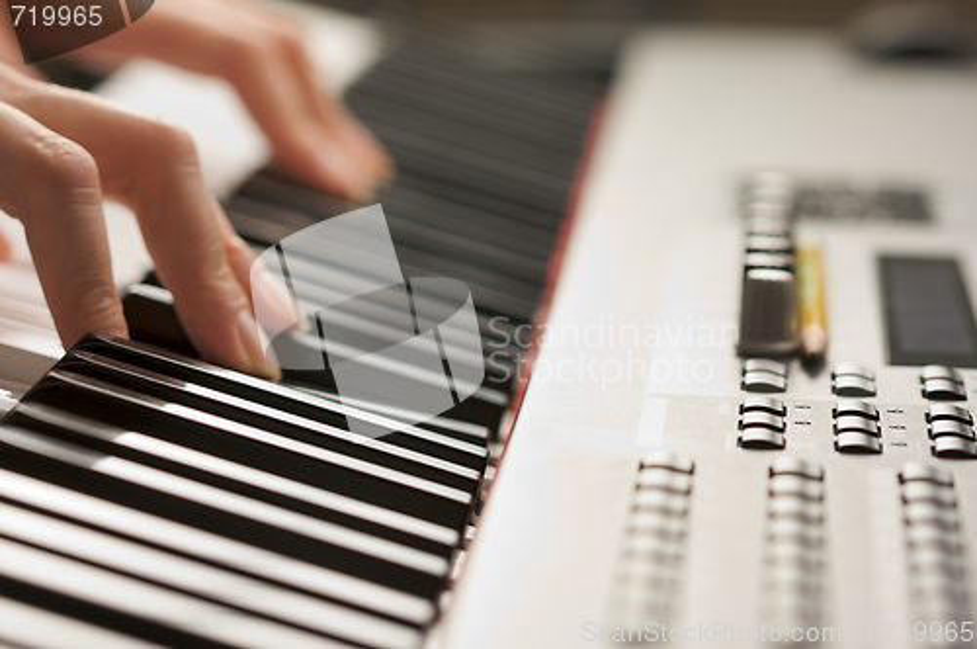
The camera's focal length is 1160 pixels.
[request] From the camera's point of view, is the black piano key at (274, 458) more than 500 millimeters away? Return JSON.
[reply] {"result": false}
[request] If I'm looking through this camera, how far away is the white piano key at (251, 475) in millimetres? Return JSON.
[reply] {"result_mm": 230}
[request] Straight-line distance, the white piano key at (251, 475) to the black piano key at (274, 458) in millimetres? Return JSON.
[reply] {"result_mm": 7}
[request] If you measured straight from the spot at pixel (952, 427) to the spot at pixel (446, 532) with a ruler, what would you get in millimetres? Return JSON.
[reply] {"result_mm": 107}
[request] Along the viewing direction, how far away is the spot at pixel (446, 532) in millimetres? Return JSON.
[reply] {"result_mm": 228}
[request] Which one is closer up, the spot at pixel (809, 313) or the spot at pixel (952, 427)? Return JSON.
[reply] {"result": "spot at pixel (952, 427)"}
